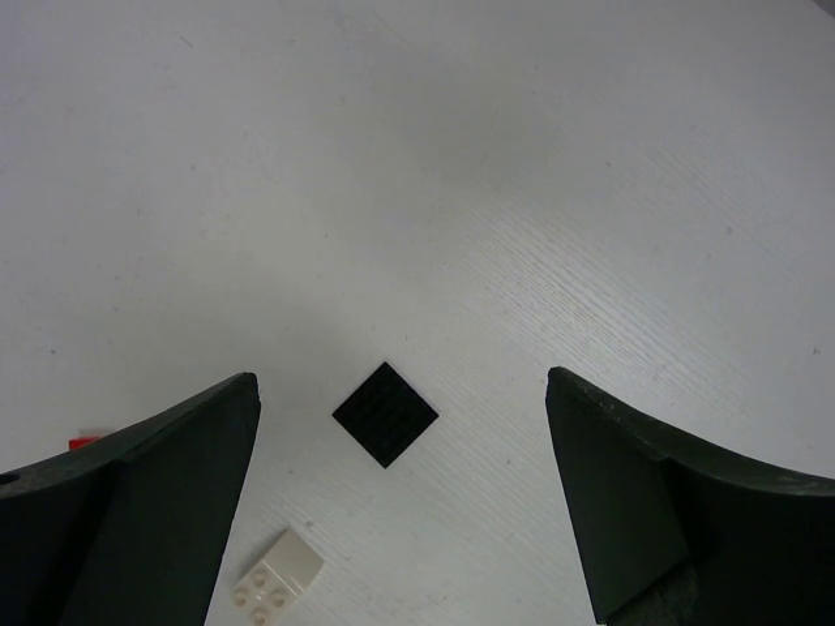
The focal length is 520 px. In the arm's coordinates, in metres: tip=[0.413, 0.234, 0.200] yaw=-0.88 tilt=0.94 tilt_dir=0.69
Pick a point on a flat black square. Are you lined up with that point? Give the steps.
Flat black square: at (385, 412)
Going straight down, the gripper lands at: (413, 366)
Error right in the picture: about -0.017 m
Error up in the picture: about -0.029 m
Picture right, in the arm's axes = (cos(yaw), sin(yaw)) = (cos(-0.88), sin(-0.88)) = (0.637, -0.771)
Picture up, in the arm's axes = (-sin(yaw), cos(yaw)) = (0.771, 0.637)
Move = error right * picture right + error up * picture up = -0.017 * (0.637, -0.771) + (-0.029) * (0.771, 0.637) = (-0.033, -0.005) m
Target = tip + move = (0.413, 0.234) + (-0.033, -0.005) = (0.380, 0.229) m
Length of the move = sqrt((-0.033)^2 + (-0.005)^2) = 0.033 m
Lined up (within 0.02 m)? 0.033 >= 0.02, so no
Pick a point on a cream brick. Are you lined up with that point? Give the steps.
Cream brick: at (277, 579)
Going straight down, the gripper lands at: (413, 366)
Error right in the picture: about -0.081 m
Error up in the picture: about -0.125 m
Picture right, in the arm's axes = (cos(yaw), sin(yaw)) = (cos(-0.88), sin(-0.88)) = (0.637, -0.771)
Picture up, in the arm's axes = (-sin(yaw), cos(yaw)) = (0.771, 0.637)
Move = error right * picture right + error up * picture up = -0.081 * (0.637, -0.771) + (-0.125) * (0.771, 0.637) = (-0.148, -0.017) m
Target = tip + move = (0.413, 0.234) + (-0.148, -0.017) = (0.265, 0.217) m
Length of the move = sqrt((-0.148)^2 + (-0.017)^2) = 0.149 m
Lined up (within 0.02 m)? 0.149 >= 0.02, so no
